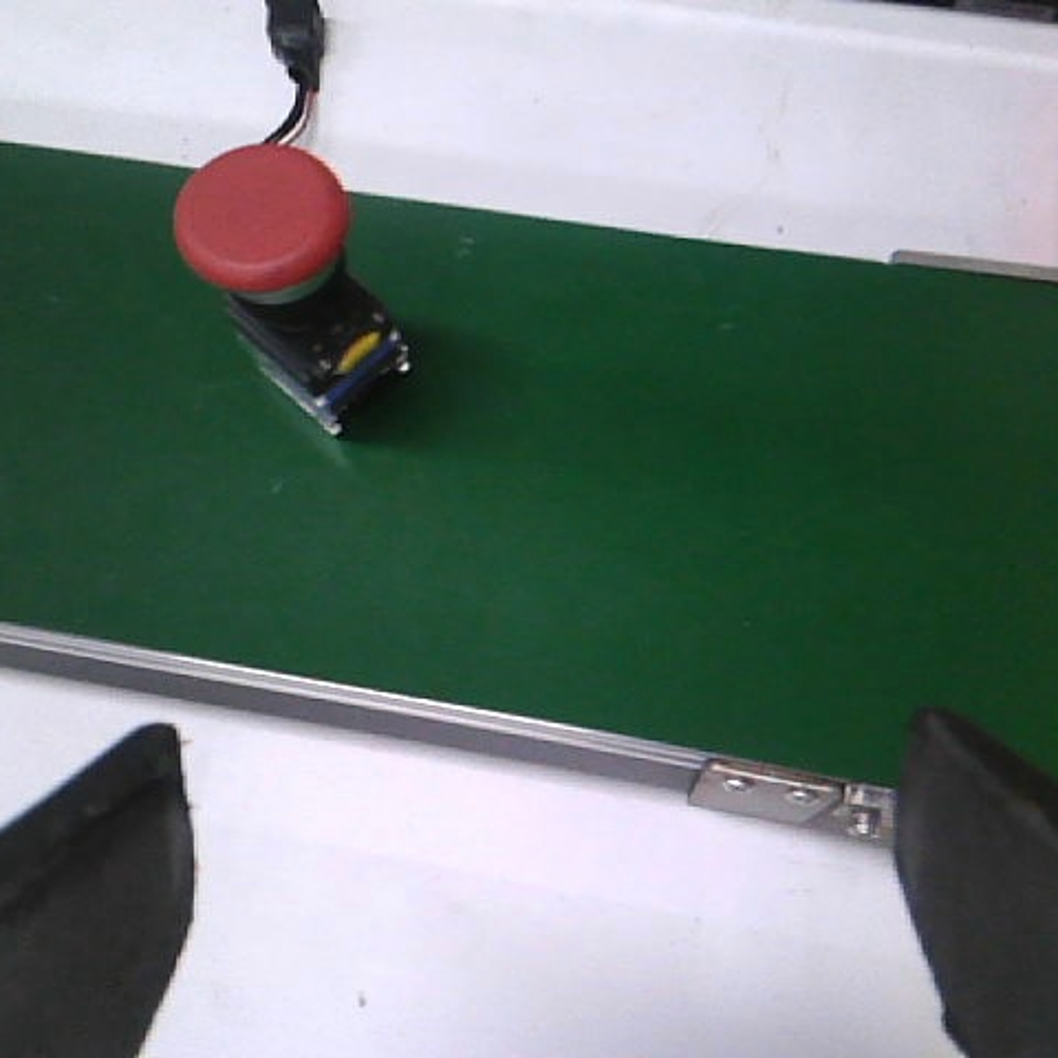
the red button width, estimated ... 3.5 cm.
